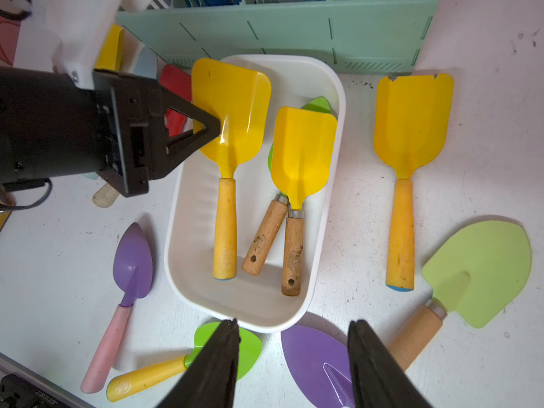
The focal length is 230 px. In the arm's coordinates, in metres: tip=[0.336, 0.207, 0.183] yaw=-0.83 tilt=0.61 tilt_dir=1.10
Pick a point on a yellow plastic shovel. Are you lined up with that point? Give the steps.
Yellow plastic shovel: at (231, 92)
Going straight down, the gripper lands at: (335, 267)
Offset right in the picture ≈ -0.093 m
Offset up in the picture ≈ 0.164 m
Picture right, in the arm's axes = (cos(yaw), sin(yaw)) = (cos(-0.83), sin(-0.83)) = (0.675, -0.738)
Picture up, in the arm's axes = (-sin(yaw), cos(yaw)) = (0.738, 0.675)
Move = offset right × picture right + offset up × picture up = -0.093 × (0.675, -0.738) + 0.164 × (0.738, 0.675) = (0.058, 0.179) m
New position = tip + move = (0.336, 0.207) + (0.058, 0.179) = (0.394, 0.386) m
Distance to move = √(0.058² + 0.179²) = 0.188 m
Lined up (within 0.02 m)? 0.188 ≥ 0.02, so no
